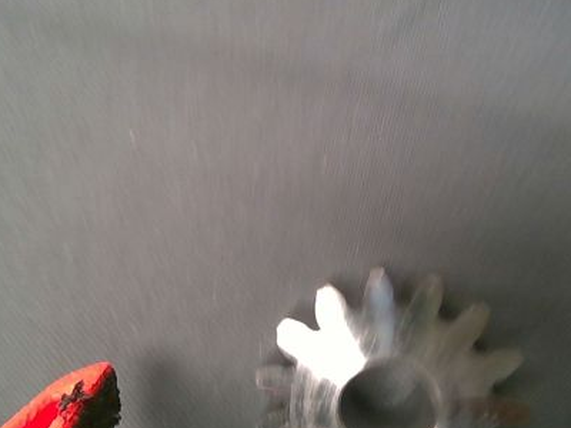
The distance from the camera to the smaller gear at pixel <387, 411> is 3.9 in.
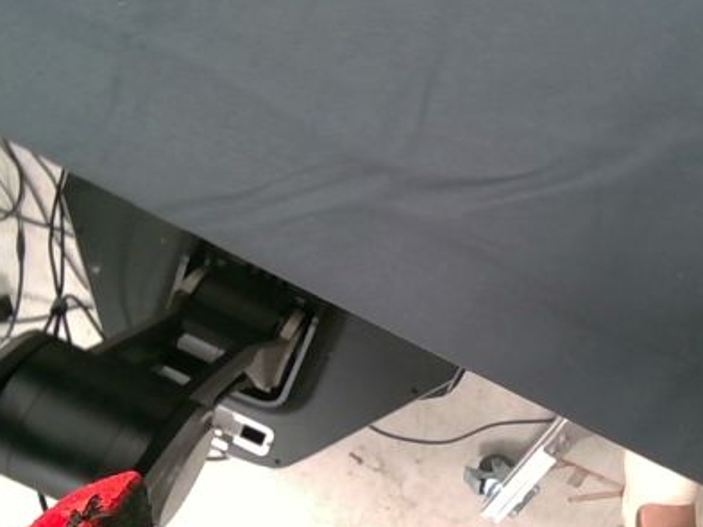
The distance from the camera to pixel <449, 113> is 9.8 in.
